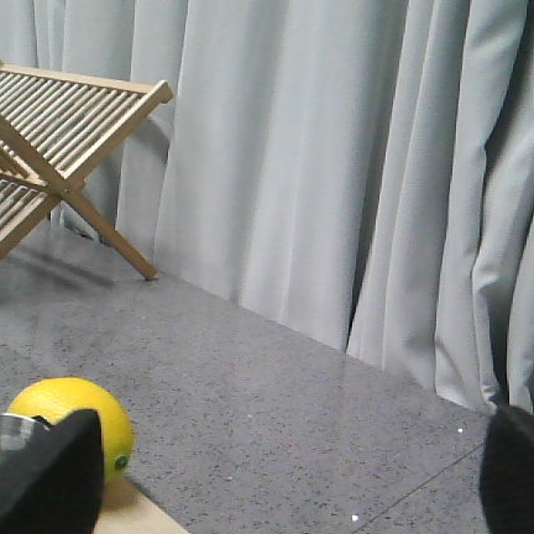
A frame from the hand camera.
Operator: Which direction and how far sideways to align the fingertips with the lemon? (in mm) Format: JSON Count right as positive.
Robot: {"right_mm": -148}
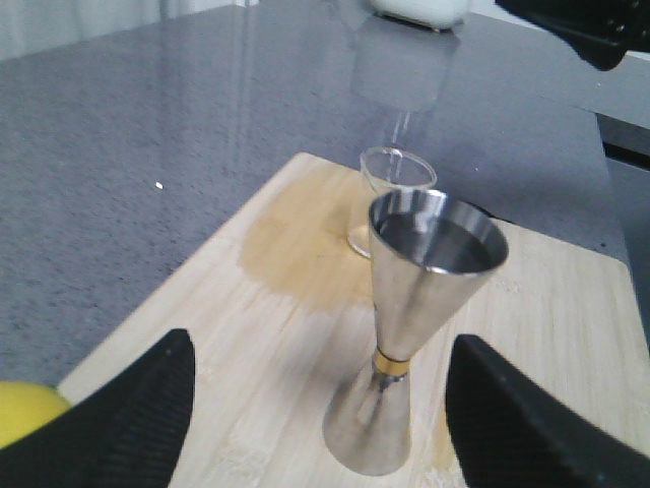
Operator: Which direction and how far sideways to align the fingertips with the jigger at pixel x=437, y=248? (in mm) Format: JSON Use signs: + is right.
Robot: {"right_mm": 42}
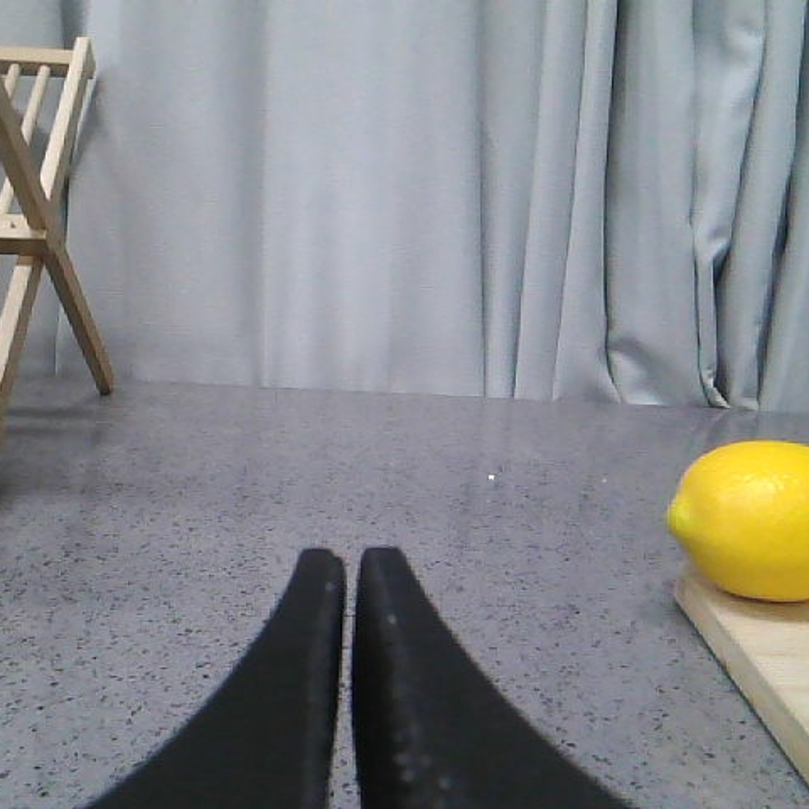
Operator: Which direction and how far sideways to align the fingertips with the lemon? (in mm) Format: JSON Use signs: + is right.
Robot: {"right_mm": 164}
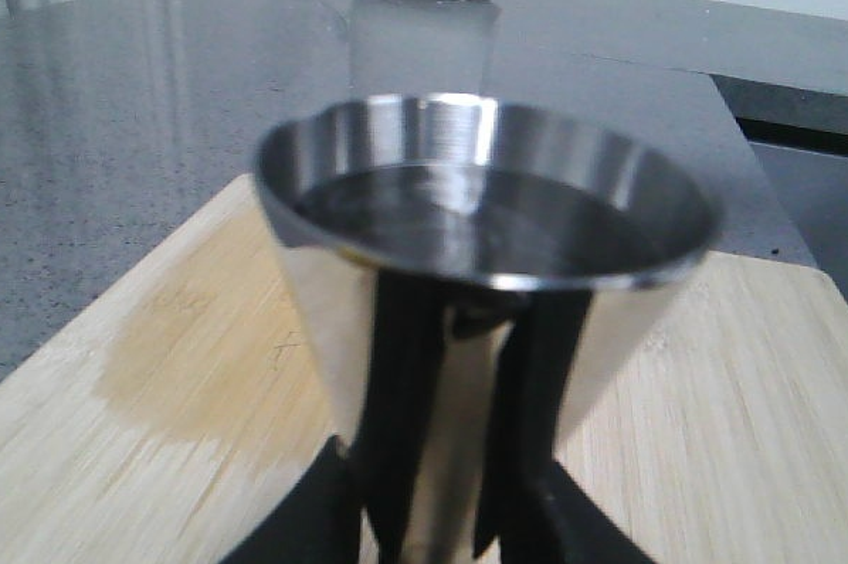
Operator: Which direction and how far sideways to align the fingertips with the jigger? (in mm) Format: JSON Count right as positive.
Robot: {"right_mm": 7}
